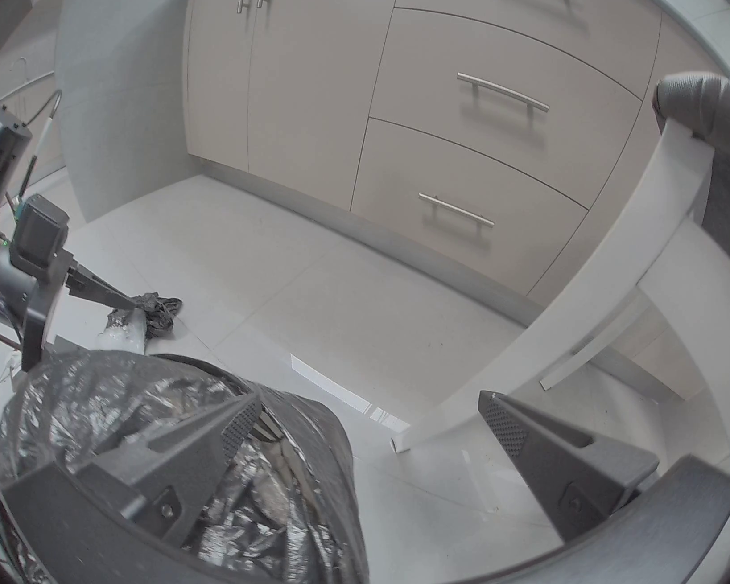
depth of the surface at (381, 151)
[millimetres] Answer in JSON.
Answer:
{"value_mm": 422}
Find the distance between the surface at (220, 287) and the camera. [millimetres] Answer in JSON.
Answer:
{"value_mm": 444}
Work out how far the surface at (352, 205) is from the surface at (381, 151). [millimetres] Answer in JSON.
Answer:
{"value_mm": 147}
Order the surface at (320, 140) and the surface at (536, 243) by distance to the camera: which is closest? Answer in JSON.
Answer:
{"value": "surface at (536, 243)"}
